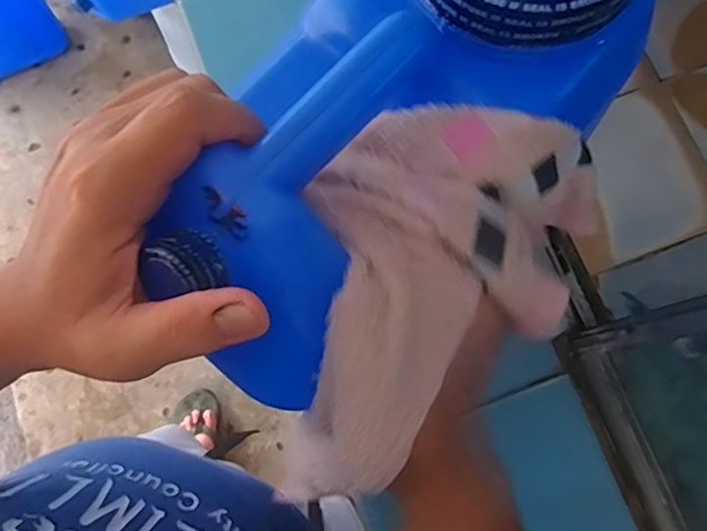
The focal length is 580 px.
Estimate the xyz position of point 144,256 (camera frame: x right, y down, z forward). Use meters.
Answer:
(-0.086, -0.004, 0.239)

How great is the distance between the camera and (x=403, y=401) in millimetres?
252

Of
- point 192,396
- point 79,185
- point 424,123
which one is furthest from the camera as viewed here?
point 192,396

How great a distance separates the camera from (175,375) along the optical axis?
1.505m

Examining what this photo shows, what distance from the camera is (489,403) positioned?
0.629 m

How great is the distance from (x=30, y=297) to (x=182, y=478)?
216 millimetres

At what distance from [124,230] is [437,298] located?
136mm

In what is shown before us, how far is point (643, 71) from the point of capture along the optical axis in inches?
29.39

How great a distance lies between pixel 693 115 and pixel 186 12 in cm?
66.6

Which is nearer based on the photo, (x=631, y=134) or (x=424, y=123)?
(x=424, y=123)

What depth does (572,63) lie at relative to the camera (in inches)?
11.66

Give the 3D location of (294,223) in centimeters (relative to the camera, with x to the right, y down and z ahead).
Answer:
(-2.4, -1.7, 24.0)

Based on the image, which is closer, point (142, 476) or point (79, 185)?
point (79, 185)

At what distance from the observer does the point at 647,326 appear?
497 millimetres

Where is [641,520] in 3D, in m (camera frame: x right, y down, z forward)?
(0.308, 0.272, 0.620)

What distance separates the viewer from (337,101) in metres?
0.250

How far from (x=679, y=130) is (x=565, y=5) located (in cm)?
57.8

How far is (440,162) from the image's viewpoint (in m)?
0.289

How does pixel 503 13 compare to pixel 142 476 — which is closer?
pixel 503 13

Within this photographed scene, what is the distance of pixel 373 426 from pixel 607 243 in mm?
542

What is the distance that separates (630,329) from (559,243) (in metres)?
0.190

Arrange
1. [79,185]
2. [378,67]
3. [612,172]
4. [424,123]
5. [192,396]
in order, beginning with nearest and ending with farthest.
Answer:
[79,185] → [378,67] → [424,123] → [612,172] → [192,396]

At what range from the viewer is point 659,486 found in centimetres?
59.2
